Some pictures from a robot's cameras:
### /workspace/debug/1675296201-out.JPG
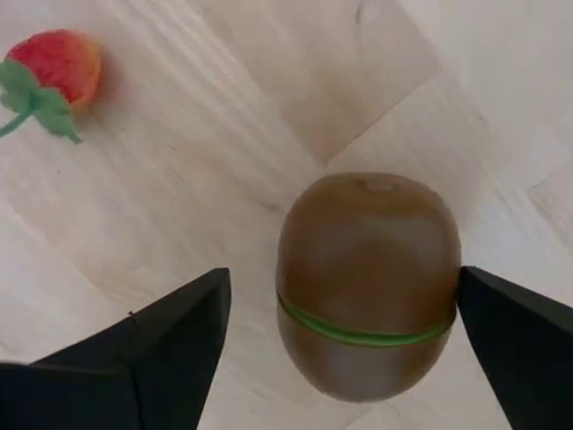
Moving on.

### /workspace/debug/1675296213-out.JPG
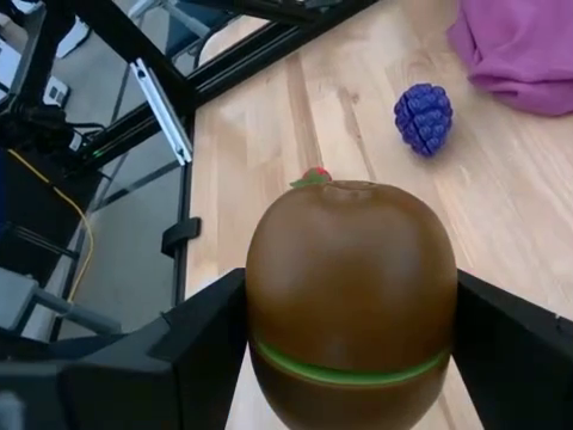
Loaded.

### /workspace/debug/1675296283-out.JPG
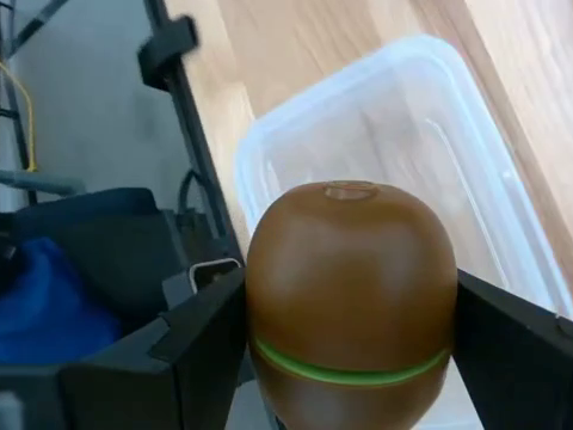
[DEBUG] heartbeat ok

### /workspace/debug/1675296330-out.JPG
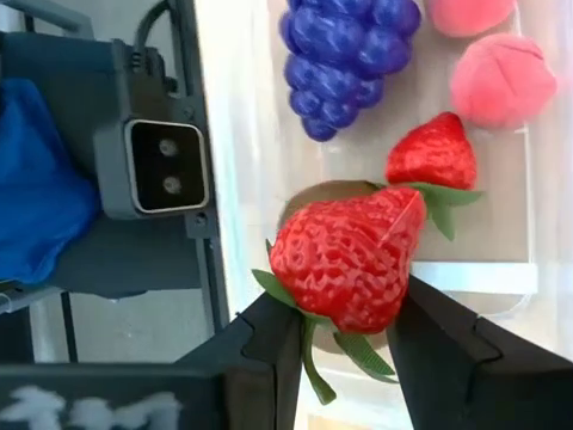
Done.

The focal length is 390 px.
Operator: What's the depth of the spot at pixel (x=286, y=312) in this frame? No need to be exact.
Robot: 8 centimetres
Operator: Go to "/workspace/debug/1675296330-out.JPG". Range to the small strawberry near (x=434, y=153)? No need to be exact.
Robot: 13 centimetres
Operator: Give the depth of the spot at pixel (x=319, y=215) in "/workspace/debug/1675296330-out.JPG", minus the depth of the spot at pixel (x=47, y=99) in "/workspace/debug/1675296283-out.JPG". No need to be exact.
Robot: -178 centimetres
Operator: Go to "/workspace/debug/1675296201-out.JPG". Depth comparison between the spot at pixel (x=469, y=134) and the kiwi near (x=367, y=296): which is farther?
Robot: The spot at pixel (x=469, y=134)
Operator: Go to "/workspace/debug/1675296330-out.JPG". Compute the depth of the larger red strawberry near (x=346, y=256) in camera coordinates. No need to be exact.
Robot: 8 centimetres
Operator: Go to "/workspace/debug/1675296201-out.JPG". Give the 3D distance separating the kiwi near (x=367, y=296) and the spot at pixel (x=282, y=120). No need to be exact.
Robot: 7 centimetres
